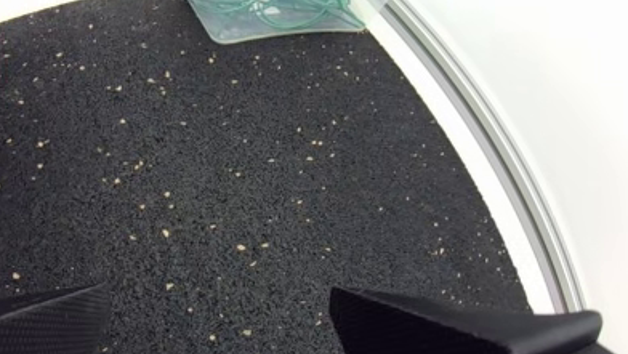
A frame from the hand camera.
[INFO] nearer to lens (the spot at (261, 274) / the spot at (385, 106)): the spot at (261, 274)
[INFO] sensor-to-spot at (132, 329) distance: 21.4 cm
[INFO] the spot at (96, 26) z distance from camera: 32.3 cm
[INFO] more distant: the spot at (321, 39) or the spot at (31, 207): the spot at (321, 39)
